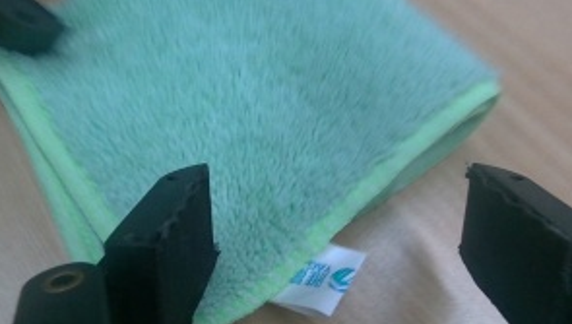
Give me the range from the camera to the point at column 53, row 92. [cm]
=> 14.7 centimetres
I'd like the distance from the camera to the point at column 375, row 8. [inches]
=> 5.4 inches
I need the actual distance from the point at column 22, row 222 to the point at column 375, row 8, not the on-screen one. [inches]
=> 5.3 inches
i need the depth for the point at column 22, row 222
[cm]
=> 13.8 centimetres
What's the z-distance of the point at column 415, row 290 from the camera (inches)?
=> 4.7 inches
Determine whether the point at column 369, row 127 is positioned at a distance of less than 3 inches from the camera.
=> no
